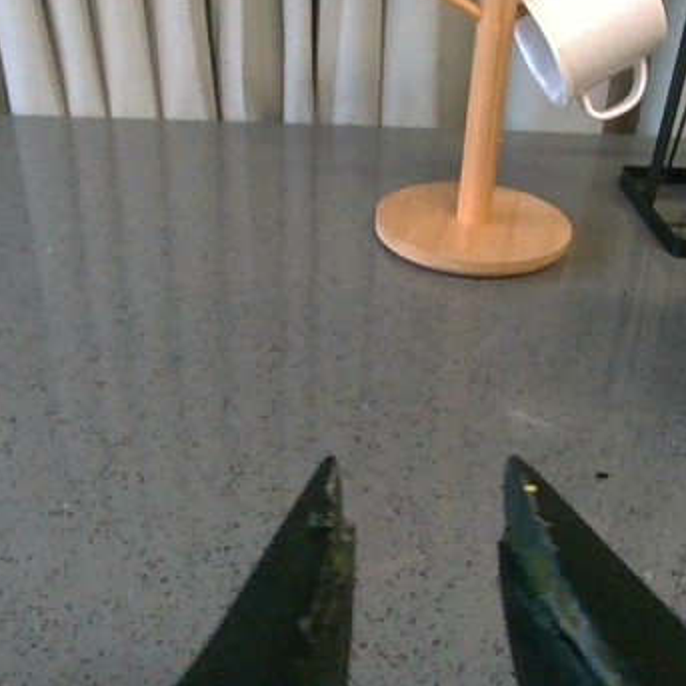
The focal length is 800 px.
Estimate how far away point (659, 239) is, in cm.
53.7
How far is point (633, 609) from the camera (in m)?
0.071
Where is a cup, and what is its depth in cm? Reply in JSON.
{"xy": [591, 27], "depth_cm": 43.8}
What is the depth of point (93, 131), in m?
0.696
